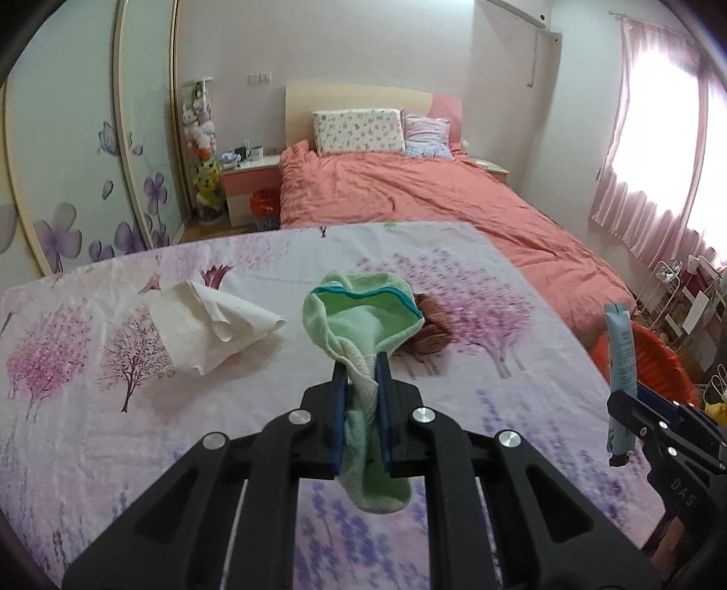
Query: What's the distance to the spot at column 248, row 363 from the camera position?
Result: 23.2 cm
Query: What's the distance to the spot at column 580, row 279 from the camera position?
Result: 84.0 cm
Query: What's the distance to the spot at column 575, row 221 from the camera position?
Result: 209.8 cm
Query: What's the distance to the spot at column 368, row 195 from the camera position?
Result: 121.6 cm
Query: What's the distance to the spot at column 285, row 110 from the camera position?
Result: 165.7 cm
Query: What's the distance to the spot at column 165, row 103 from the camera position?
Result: 122.7 cm
